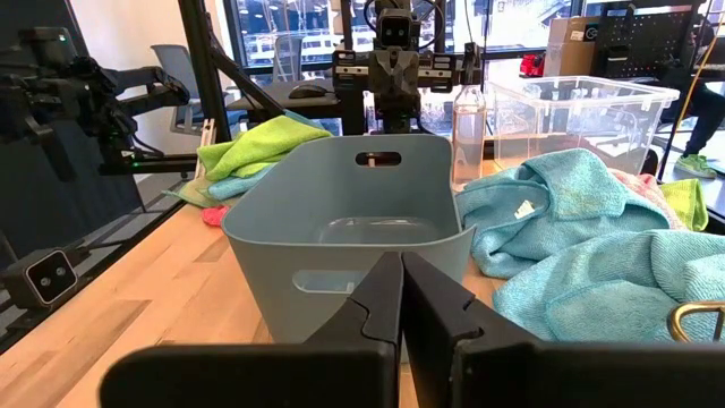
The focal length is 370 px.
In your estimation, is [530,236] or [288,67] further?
[288,67]

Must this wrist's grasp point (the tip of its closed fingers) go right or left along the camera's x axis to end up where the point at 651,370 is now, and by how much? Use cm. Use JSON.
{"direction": "right", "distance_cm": 1.6}

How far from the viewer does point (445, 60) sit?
53.1cm

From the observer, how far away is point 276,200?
0.374 metres

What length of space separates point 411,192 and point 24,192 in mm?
2345

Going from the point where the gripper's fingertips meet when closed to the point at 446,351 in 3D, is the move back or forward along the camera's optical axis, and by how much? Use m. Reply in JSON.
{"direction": "back", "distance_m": 0.046}

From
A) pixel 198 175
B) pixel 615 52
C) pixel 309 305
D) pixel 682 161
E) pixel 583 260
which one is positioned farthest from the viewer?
pixel 682 161

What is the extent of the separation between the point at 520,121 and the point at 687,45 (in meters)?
2.267

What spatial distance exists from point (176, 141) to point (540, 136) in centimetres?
349.8

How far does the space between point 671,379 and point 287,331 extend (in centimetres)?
26.8

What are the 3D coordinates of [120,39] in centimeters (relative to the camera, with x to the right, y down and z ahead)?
(-191.9, -126.8, 280.1)

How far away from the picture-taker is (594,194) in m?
0.369

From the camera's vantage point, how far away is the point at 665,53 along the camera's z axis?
2049 millimetres

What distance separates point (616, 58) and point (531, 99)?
2.062 meters

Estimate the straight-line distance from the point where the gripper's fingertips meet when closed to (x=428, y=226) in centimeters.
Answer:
37.6

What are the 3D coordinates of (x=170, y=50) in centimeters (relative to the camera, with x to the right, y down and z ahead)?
(-169.3, -130.3, 309.6)

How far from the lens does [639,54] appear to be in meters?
2.044

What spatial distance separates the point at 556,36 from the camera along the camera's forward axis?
2249 mm

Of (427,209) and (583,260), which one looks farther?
(427,209)

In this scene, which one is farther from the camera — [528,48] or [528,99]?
[528,48]

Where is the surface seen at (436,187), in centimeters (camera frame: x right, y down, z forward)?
(8.4, -2.0, 46.2)

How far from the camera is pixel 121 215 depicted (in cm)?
256.4

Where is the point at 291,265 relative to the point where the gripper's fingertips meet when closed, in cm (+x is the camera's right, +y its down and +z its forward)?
(-6.1, 2.2, 12.9)

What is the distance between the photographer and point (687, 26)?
1993 millimetres

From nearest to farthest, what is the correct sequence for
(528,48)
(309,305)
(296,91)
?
(309,305), (296,91), (528,48)

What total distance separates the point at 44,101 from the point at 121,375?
2.549 ft

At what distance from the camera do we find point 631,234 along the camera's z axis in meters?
0.323
